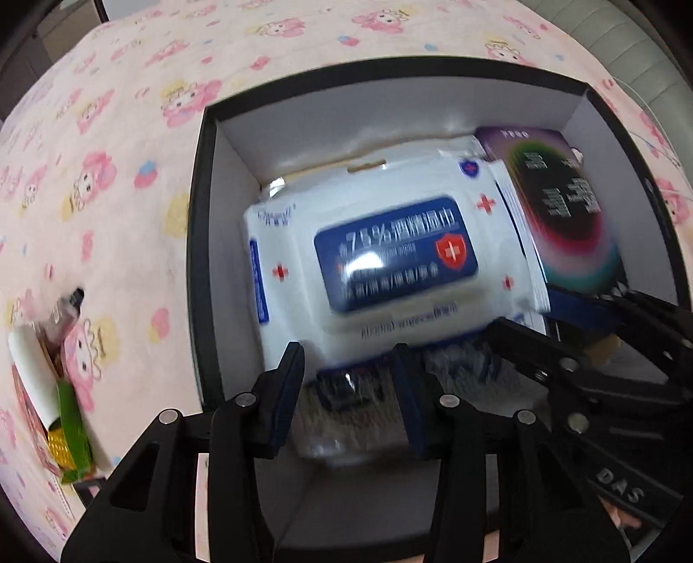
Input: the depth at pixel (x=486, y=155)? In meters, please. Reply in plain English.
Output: Estimated at 0.166 metres.
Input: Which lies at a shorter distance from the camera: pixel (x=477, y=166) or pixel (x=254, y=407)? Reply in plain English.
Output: The nearer one is pixel (x=254, y=407).
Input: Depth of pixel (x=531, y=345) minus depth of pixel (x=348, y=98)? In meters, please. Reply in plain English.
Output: Around -0.044 metres, I think.
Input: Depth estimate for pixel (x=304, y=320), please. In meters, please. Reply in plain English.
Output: Roughly 0.130 metres.
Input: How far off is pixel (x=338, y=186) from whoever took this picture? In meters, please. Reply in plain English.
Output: Roughly 0.138 metres from the viewpoint.
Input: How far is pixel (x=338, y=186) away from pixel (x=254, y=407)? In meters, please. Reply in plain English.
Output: About 0.114 metres.
